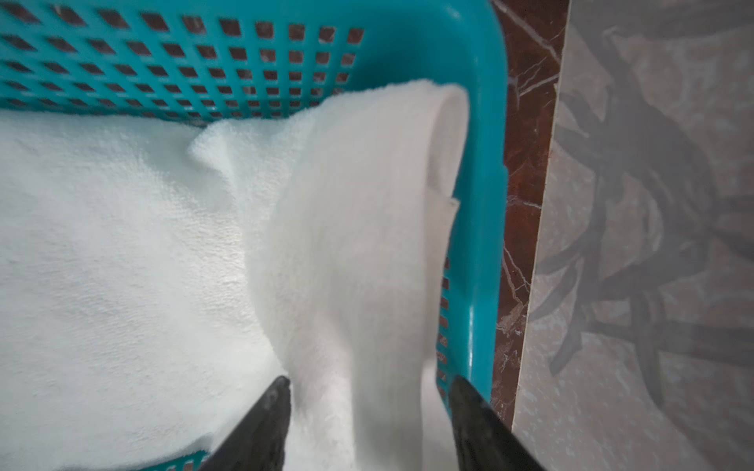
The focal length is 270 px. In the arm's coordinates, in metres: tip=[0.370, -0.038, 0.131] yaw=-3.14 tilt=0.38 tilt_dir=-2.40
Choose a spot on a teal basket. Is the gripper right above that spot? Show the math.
Teal basket: pixel (187, 61)
Where the gripper would land: (327, 289)
Gap right in the picture ≈ -0.059 m
Gap up in the picture ≈ 0.113 m
Picture right, in the arm's axes = (cos(yaw), sin(yaw)) = (cos(-3.14), sin(-3.14)) = (-1.000, -0.002)
Picture up, in the arm's axes = (-sin(yaw), cos(yaw)) = (0.002, -1.000)
Move = gap right · picture right + gap up · picture up = -0.059 · (-1.000, -0.002) + 0.113 · (0.002, -1.000) = (0.059, -0.113) m
New position = tip + move = (0.370, -0.038) + (0.059, -0.113) = (0.429, -0.151) m
Length of the move = √(0.059² + (-0.113)²) = 0.127 m
Lined up (within 0.02 m)? 0.127 ≥ 0.02, so no
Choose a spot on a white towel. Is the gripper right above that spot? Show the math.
White towel: pixel (166, 226)
Where the gripper would land: (327, 289)
Gap right in the picture ≈ -0.085 m
Gap up in the picture ≈ 0.044 m
Picture right, in the arm's axes = (cos(yaw), sin(yaw)) = (cos(-3.14), sin(-3.14)) = (-1.000, -0.002)
Picture up, in the arm's axes = (-sin(yaw), cos(yaw)) = (0.002, -1.000)
Move = gap right · picture right + gap up · picture up = -0.085 · (-1.000, -0.002) + 0.044 · (0.002, -1.000) = (0.085, -0.044) m
New position = tip + move = (0.370, -0.038) + (0.085, -0.044) = (0.455, -0.082) m
Length of the move = √(0.085² + (-0.044)²) = 0.096 m
Lined up (within 0.02 m)? 0.096 ≥ 0.02, so no
